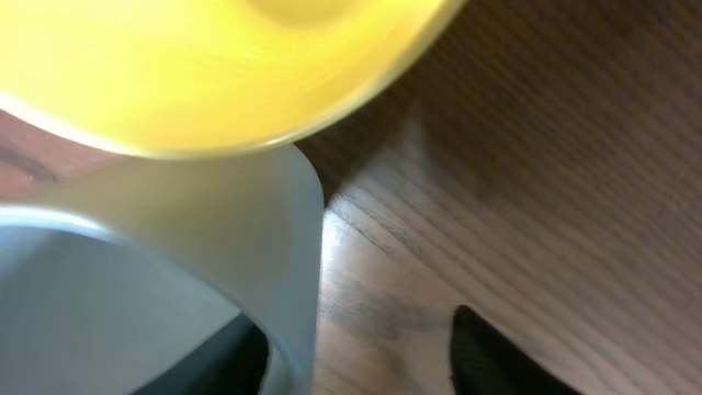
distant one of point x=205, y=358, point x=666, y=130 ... Point x=666, y=130
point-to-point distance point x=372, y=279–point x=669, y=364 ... 143 mm
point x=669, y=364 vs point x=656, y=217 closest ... Point x=656, y=217
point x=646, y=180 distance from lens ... 125 mm
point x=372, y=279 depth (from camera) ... 155 mm
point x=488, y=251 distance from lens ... 144 mm
